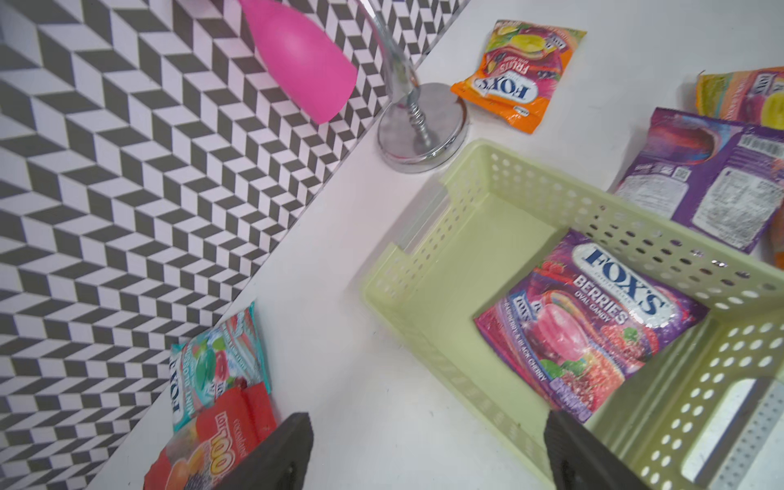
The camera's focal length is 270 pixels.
> Would rotating the camera to the left push the red bag at [238, 410] further from the centre of view?
No
> With the least rotation, the arm should get the purple candy bag at [586, 319] off the edge of the image. Should the camera yaw right or left?
Left
